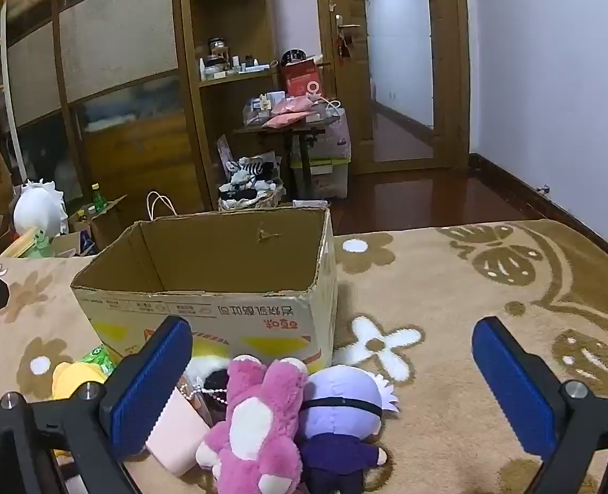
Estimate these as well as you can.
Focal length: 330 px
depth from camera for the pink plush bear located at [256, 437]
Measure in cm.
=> 18.2cm
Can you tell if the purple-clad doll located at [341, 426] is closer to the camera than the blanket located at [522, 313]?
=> yes
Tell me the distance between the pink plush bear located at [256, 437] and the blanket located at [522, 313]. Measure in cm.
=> 28.0cm
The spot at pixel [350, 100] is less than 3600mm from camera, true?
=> yes
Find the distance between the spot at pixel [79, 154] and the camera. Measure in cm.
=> 133.2cm
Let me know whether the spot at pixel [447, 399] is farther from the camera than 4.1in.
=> yes
